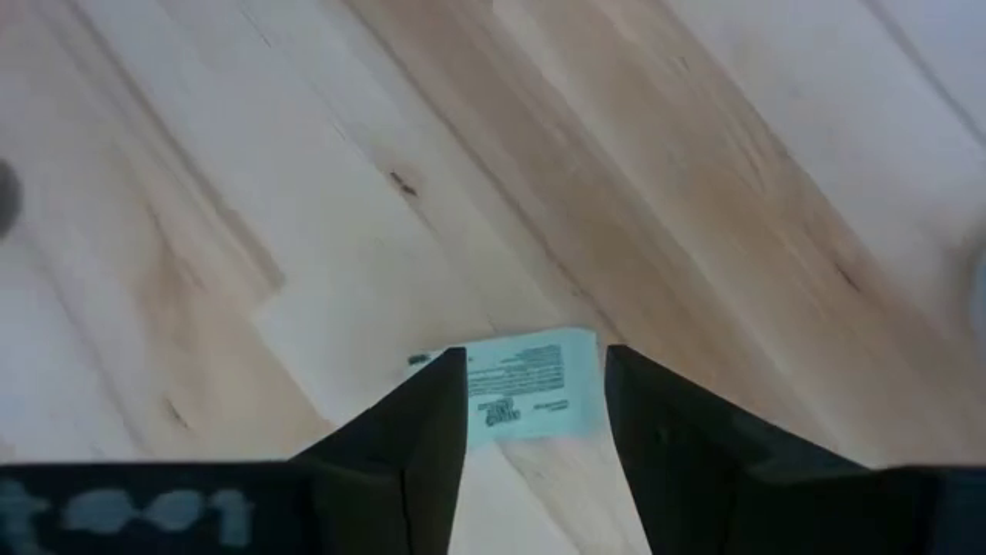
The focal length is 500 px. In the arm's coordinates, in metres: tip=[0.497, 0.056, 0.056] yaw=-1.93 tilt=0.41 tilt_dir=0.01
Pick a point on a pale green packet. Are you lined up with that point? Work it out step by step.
Pale green packet: pixel (535, 378)
Going straight down, the gripper lands at: (554, 346)
Gap right in the picture ~ -0.007 m
Gap up in the picture ~ -0.010 m
Picture right, in the arm's axes = (cos(yaw), sin(yaw)) = (cos(-1.93), sin(-1.93)) = (-0.352, -0.936)
Picture up, in the arm's axes = (-sin(yaw), cos(yaw)) = (0.936, -0.352)
Move = gap right * picture right + gap up * picture up = -0.007 * (-0.352, -0.936) + (-0.010) * (0.936, -0.352) = (-0.007, 0.010) m
Target = tip + move = (0.497, 0.056) + (-0.007, 0.010) = (0.490, 0.066) m
Distance to move = sqrt((-0.007)**2 + 0.010**2) = 0.012 m
Lined up (within 0.02 m)? 0.012 < 0.02, so yes
